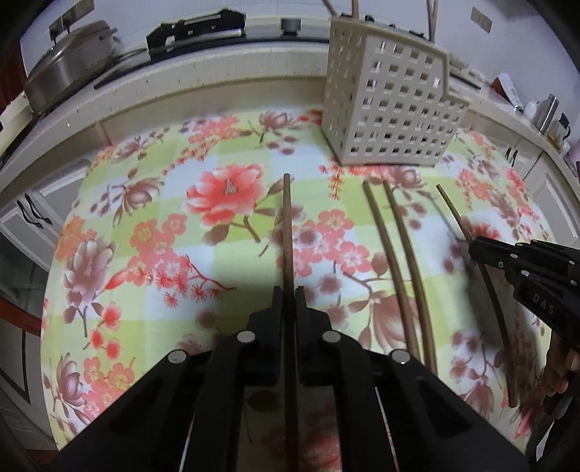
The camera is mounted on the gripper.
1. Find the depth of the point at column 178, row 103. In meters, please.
0.244 m
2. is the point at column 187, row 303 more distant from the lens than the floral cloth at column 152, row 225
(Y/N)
N
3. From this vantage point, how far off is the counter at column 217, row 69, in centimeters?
20.3 cm
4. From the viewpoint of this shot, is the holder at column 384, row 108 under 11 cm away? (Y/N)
N
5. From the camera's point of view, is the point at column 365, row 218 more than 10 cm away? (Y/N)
Y
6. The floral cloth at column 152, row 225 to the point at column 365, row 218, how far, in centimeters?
19.1 cm
